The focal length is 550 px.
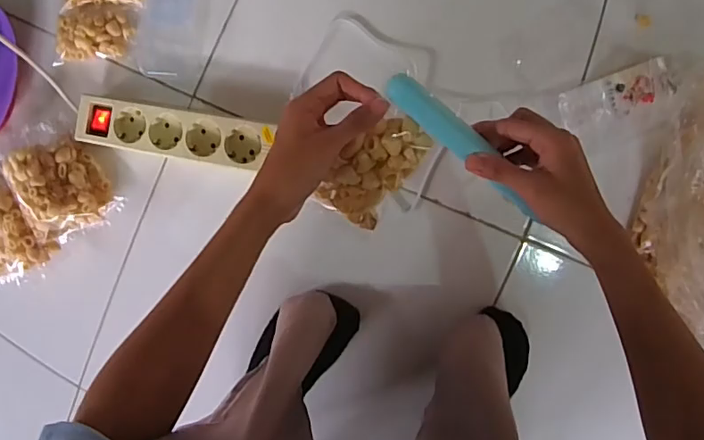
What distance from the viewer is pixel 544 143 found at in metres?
0.369

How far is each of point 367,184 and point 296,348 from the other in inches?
5.28

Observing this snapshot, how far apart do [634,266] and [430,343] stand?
0.305 meters

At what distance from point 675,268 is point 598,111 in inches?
7.56

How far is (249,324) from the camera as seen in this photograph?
0.561m

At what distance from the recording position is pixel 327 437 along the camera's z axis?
58.9 cm

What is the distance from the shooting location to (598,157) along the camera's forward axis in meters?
0.562

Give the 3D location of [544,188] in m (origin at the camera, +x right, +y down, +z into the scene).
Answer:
(0.131, -0.018, 0.358)

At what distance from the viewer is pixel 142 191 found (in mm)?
586

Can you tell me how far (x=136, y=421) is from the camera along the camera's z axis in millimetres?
311

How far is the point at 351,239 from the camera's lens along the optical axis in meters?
0.584

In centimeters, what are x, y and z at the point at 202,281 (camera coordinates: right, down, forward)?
(-9.6, 4.2, 34.6)

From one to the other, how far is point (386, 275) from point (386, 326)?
0.186 ft

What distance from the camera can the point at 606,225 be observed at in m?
0.349

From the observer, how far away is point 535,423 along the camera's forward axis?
59.9 cm

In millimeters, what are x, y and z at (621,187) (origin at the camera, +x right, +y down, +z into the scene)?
(310, -26, 575)
